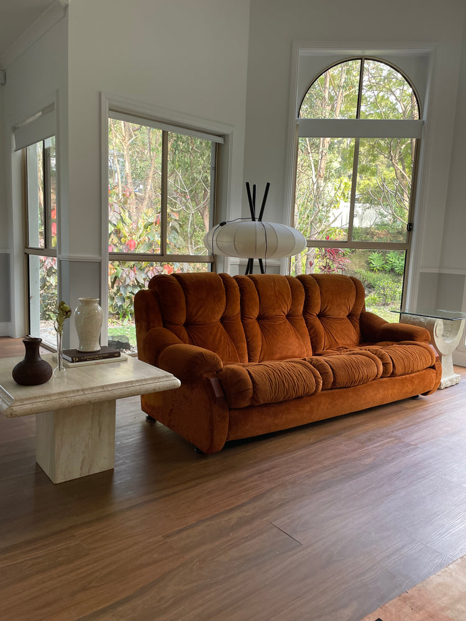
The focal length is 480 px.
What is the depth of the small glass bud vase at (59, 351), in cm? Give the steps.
Edge pixels: (62, 333), (59, 373)
True size ≈ 18.8 cm
Apparent size = √((62 − 59)² + (373 − 333)²) = 40 px
Distance from the camera = focal length × true size ÷ apparent size = 480 × 18.8 ÷ 40 = 225.6 cm
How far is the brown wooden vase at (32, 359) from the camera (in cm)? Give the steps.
Edge pixels: (29, 335), (29, 386)
True size ≈ 21.2 cm
Apparent size = 386 − 335 = 51 px
Distance from the camera = focal length × true size ÷ apparent size = 480 × 21.2 ÷ 51 = 199.5 cm
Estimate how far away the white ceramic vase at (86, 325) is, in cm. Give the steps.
Edge pixels: (88, 298), (88, 352)
True size ≈ 27.4 cm
Apparent size = 352 − 298 = 54 px
Distance from the camera = focal length × true size ÷ apparent size = 480 × 27.4 ÷ 54 = 243.6 cm
